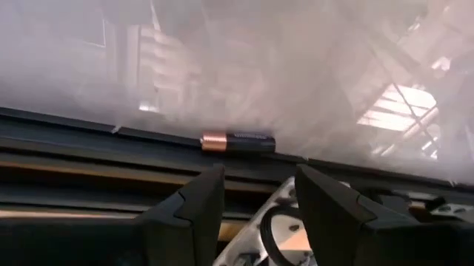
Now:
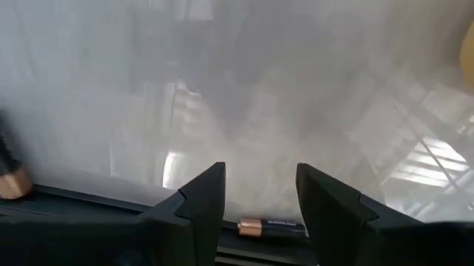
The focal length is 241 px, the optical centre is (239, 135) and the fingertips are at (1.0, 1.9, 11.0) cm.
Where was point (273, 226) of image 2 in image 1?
[240, 140]
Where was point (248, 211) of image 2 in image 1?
[210, 124]
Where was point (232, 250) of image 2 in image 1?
[192, 166]
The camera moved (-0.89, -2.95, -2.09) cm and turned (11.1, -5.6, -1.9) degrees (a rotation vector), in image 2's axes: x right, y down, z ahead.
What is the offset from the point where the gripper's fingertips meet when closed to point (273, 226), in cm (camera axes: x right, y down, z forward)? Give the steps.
In image 1: (240, 140)
Lens distortion: small
Without the rotation = (240, 140) rotated by (-11.1, 5.6, 1.9) degrees = (263, 188)
Shift in y = 188 - 226 = -38 px
Pixels from centre = 188 - 135 = 53 px
Depth = (focal length * move down - pixels from centre * move ahead) / shift = (241 * (-2.95) - 53 * (-2.09)) / (-38) = (-710.95 - (-110.77)) / (-38) = -600.18 / (-38) = 15.8 cm
Right of the camera = (x - centre x) * depth / focal length = (273 - 239) * 15.8 / 241 = 2.2 cm
Down from the camera = (y - centre y) * depth / focal length = (226 - 135) * 15.8 / 241 = 6.0 cm
From the fingertips = (right, down, depth) - fingertips = (2.2, 6.0, 15.8) - (1.0, 1.9, 11.0) = (1.2, 4.1, 4.8) cm
Between the fingers? no
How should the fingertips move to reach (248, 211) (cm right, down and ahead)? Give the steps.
In image 1: (210, 124)
Lens distortion: small
Without the rotation = (210, 124) rotated by (-11.1, 5.6, 1.9) degrees = (233, 170)
Shift in y = 170 - 211 = -41 px
Pixels from centre = 170 - 135 = 35 px
Depth = (focal length * move down - pixels from centre * move ahead) / shift = (241 * (-2.95) - 35 * (-2.09)) / (-41) = (-710.95 - (-73.15)) / (-41) = -637.8 / (-41) = 15.6 cm
Right of the camera = (x - centre x) * depth / focal length = (248 - 239) * 15.6 / 241 = 0.6 cm
Down from the camera = (y - centre y) * depth / focal length = (211 - 135) * 15.6 / 241 = 4.9 cm
From the fingertips = (right, down, depth) - fingertips = (0.6, 4.9, 15.6) - (1.0, 1.9, 11.0) = (-0.4, 3.0, 4.6) cm
Between the fingers? no
